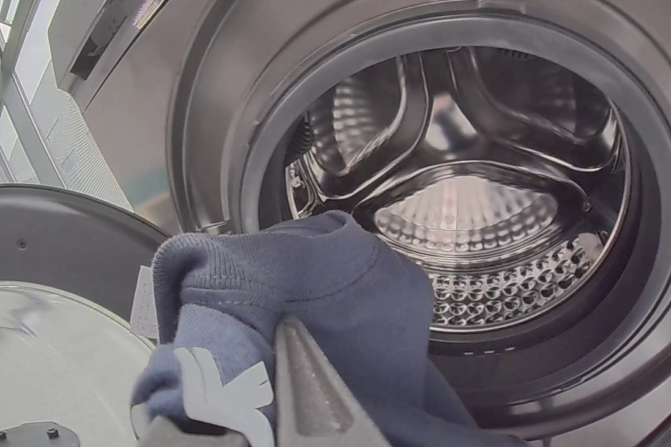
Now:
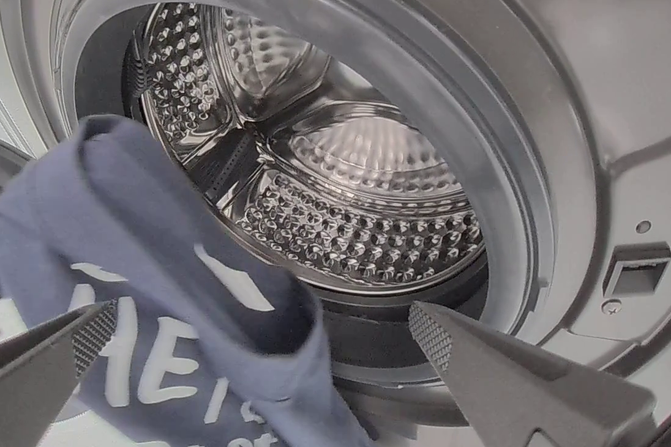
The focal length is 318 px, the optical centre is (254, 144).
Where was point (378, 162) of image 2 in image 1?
[467, 224]
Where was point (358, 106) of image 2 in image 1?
[438, 170]
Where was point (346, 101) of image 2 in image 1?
[428, 166]
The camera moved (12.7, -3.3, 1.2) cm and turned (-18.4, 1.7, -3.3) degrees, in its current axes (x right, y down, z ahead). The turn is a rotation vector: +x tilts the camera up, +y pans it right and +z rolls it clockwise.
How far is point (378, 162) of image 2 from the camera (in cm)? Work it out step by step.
Same point in image 1: (467, 224)
Lens distortion: too large to triangulate
Estimated depth ≈ 44.5 cm
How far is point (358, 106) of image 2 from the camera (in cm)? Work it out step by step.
Same point in image 1: (438, 170)
Lens distortion: too large to triangulate
Estimated depth ≈ 41.7 cm
